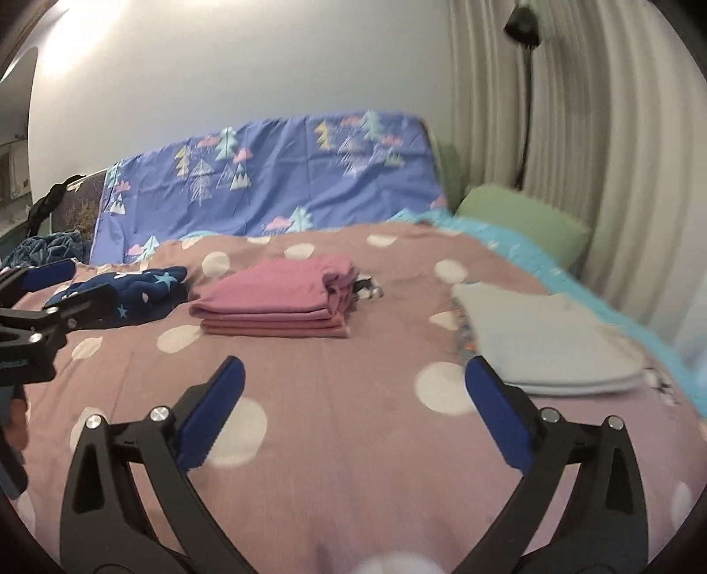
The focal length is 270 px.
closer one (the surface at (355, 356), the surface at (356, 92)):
surface at (355, 356)
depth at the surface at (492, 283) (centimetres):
50.5
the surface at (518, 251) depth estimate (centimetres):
59.2
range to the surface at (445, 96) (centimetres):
115.2
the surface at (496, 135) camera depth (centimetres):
95.1
